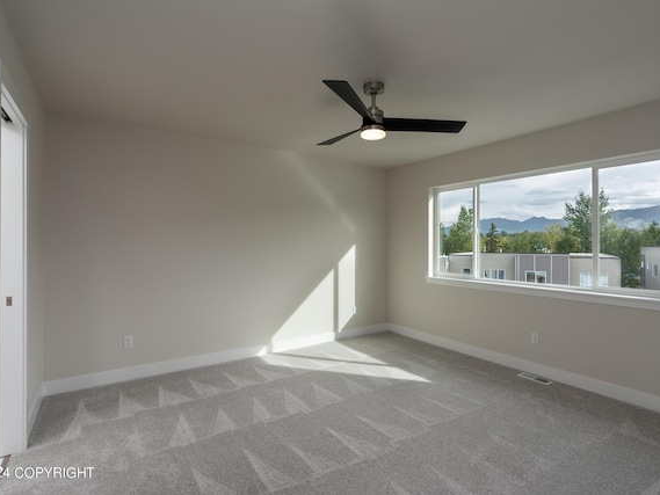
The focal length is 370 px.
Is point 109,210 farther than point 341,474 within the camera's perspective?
Yes

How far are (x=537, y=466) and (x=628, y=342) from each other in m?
1.64

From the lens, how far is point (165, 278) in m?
3.90

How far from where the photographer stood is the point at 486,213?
177 inches

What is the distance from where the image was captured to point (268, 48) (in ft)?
7.32

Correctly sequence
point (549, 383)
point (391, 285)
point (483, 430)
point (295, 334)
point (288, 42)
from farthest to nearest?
point (391, 285)
point (295, 334)
point (549, 383)
point (483, 430)
point (288, 42)

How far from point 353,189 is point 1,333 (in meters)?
4.05

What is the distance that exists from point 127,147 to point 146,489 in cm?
300

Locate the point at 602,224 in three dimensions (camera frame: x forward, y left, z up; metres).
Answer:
(3.43, -2.59, 0.22)

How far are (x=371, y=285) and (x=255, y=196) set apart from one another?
87.9 inches

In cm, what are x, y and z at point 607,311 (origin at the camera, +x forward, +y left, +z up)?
(325, -249, -57)

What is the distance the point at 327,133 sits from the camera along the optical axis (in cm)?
390

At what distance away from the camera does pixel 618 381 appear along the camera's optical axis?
3.16 metres

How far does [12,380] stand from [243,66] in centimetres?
253

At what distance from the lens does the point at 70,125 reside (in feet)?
11.3

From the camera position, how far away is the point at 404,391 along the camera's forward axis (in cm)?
340

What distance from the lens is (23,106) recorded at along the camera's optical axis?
7.87ft

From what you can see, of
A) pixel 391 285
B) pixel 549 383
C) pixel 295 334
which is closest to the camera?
pixel 549 383

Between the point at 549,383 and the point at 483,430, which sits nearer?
the point at 483,430

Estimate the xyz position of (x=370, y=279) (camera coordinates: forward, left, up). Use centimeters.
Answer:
(555, -62, -49)

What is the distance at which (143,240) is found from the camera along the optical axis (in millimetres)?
3779

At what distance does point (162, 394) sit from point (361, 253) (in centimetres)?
313

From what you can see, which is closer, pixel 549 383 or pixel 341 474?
pixel 341 474
